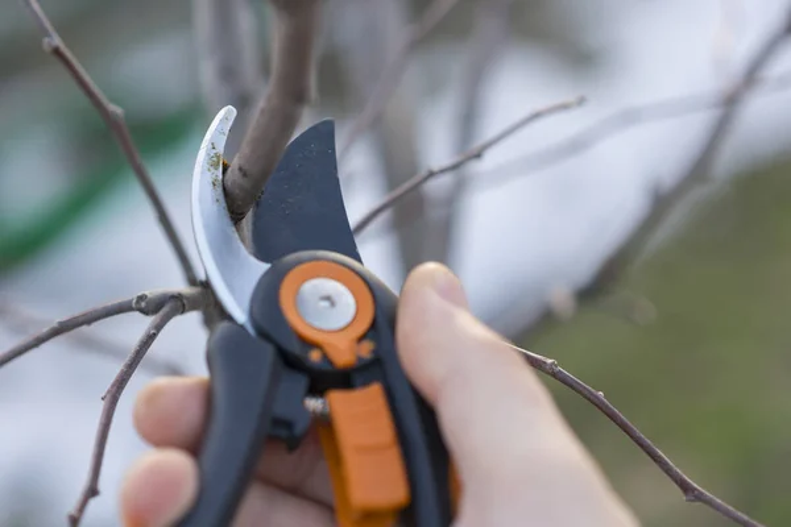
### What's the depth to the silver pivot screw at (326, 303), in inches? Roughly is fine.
14 inches

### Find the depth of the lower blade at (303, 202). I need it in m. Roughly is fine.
0.36 meters

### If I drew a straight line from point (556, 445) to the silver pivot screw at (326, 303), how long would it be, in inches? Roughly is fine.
3 inches

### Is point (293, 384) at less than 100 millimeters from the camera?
no

